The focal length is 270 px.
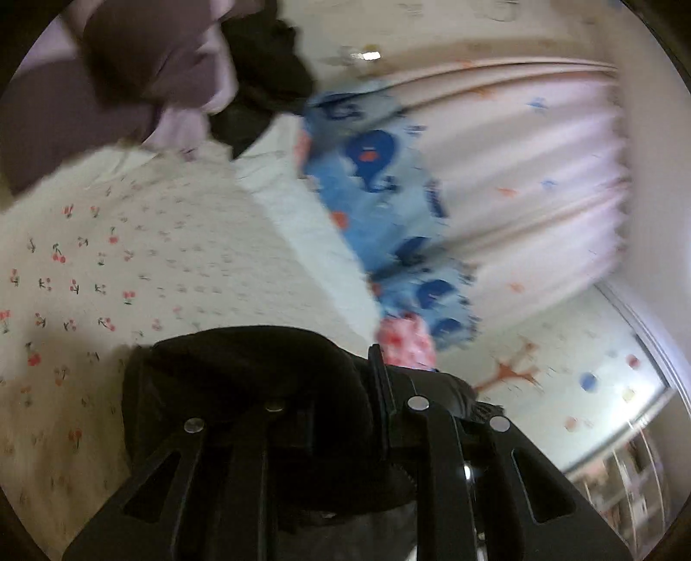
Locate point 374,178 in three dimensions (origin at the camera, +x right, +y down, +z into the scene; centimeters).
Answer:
(11.3, -44.5, 100.3)

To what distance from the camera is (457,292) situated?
1.302 metres

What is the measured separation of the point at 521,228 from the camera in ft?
3.915

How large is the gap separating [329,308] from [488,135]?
995 millimetres

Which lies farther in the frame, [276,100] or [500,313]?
[500,313]

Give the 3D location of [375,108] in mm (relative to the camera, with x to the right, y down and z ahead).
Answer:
(109, -683, 835)

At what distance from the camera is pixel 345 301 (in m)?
0.936

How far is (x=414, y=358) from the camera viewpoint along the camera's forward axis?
124.6 cm

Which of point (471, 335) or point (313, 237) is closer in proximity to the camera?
point (313, 237)

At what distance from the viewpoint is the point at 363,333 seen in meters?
1.040

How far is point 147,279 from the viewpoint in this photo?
237mm

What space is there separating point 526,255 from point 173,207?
1.597 metres

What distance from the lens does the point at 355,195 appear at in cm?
104.0

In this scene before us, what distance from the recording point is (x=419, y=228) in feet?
3.875

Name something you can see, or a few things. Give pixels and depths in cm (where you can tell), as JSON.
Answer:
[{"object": "cherry-print bedsheet", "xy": [108, 259]}, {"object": "purple garment", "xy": [129, 77]}, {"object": "black garment", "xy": [241, 379]}, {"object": "pale curtain", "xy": [540, 172], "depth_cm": 98.7}, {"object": "shelf", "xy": [626, 483]}, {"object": "blue patterned cloth", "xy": [380, 189], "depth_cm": 104.0}]

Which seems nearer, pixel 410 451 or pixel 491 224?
pixel 410 451

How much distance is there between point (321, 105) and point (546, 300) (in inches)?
74.47

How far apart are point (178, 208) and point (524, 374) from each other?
2.081 meters
